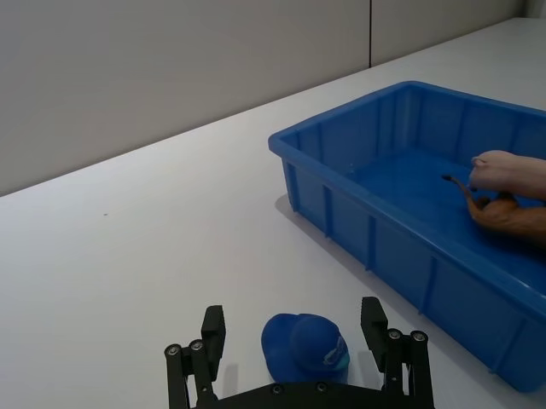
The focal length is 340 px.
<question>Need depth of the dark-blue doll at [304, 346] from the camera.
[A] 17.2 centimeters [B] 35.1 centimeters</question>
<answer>[A] 17.2 centimeters</answer>
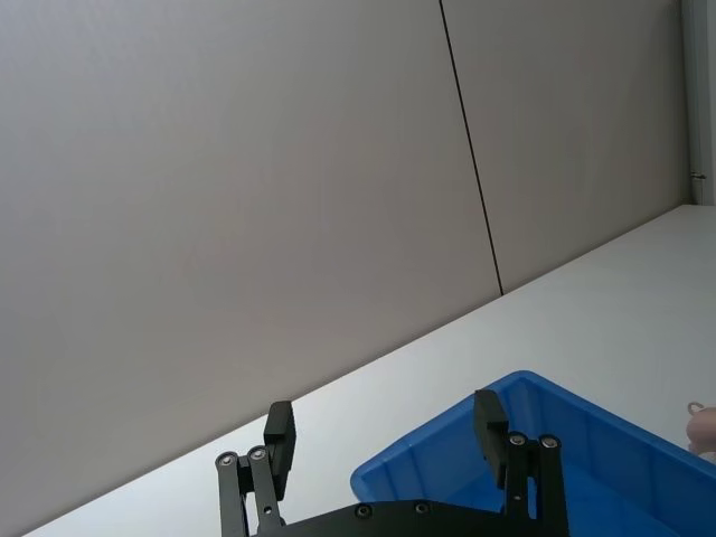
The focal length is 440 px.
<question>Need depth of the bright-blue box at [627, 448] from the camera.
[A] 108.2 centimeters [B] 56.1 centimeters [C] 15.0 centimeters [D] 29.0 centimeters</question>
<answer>[D] 29.0 centimeters</answer>
